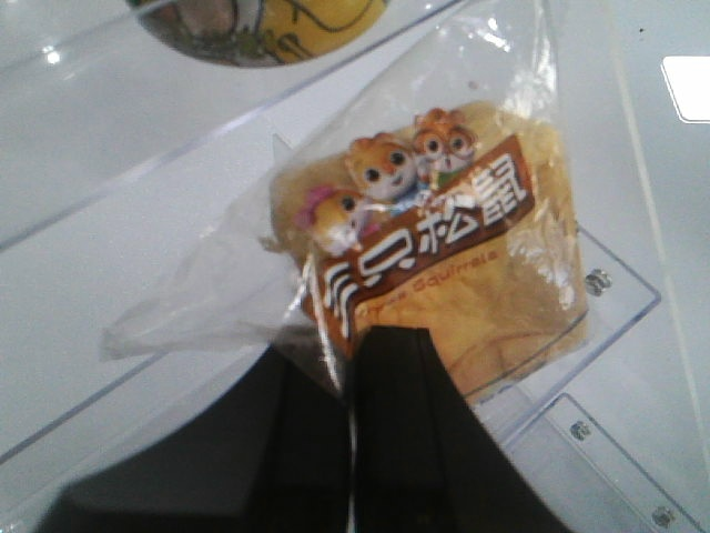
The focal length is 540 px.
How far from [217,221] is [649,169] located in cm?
27.5

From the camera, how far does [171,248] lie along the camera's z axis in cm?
32.0

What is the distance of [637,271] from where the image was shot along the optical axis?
31.5 centimetres

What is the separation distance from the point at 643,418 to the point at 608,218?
0.120 m

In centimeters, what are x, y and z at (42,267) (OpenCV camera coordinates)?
(-18.0, 1.4, 31.5)

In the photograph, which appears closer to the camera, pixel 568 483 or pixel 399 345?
pixel 399 345

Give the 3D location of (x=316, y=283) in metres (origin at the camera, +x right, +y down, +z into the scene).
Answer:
(-0.008, 0.008, 0.109)

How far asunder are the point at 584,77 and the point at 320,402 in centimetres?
37.8

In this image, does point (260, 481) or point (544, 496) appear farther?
point (544, 496)

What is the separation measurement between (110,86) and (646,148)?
373 mm

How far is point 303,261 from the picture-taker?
111mm

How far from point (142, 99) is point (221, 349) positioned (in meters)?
0.204

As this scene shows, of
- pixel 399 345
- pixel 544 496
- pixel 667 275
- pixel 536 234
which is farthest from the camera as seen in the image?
pixel 667 275

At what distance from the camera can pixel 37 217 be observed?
334mm

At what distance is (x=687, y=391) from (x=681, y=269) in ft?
0.239

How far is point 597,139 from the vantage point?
366 millimetres

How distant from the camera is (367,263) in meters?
0.115

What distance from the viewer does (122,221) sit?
0.331 metres

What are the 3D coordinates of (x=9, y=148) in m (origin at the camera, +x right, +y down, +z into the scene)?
(-0.230, -0.062, 0.365)

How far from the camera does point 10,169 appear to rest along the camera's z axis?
35.5 centimetres

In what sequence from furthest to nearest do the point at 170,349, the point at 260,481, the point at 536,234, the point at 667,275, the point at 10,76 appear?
the point at 10,76
the point at 667,275
the point at 170,349
the point at 536,234
the point at 260,481

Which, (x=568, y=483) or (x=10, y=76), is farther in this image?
(x=10, y=76)

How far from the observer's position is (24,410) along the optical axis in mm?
271
